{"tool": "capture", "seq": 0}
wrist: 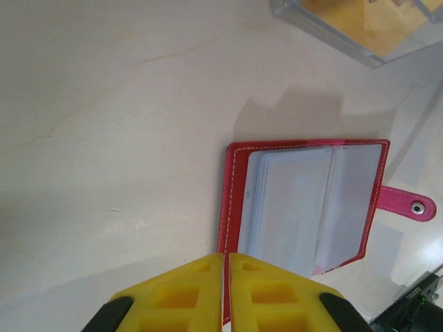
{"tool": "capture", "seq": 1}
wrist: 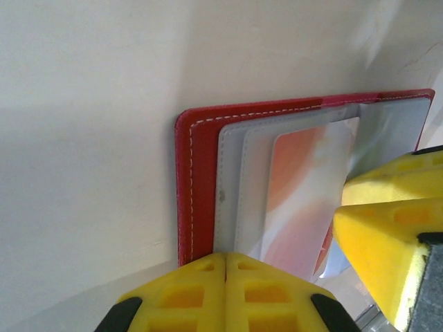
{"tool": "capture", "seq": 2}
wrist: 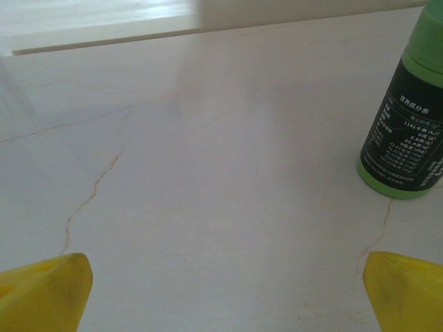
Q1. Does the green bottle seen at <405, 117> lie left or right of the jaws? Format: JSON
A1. {"value": "right"}

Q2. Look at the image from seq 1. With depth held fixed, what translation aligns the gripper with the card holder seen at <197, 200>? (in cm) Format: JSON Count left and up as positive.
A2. {"left_cm": 0.9, "up_cm": 2.8}

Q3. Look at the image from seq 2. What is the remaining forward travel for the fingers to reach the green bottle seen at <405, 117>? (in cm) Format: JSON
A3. {"value_cm": 7.0}

